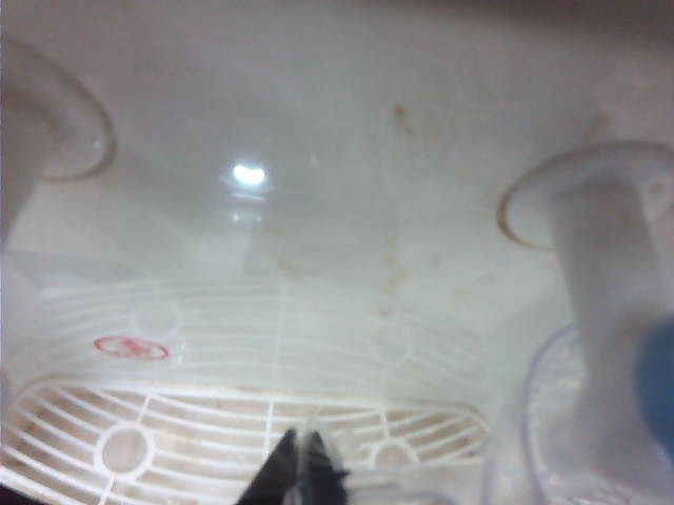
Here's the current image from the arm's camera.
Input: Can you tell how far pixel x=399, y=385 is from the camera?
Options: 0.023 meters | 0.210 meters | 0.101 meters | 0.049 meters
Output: 0.210 meters
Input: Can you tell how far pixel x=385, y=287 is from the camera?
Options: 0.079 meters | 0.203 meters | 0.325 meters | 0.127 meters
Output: 0.127 meters
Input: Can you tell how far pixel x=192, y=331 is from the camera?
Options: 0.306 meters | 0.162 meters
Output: 0.162 meters
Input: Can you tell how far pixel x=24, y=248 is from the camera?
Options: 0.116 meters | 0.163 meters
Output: 0.116 meters
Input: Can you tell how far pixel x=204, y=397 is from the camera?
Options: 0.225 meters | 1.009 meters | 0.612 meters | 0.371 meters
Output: 0.225 meters
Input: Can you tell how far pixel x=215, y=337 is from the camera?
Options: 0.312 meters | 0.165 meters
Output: 0.165 meters
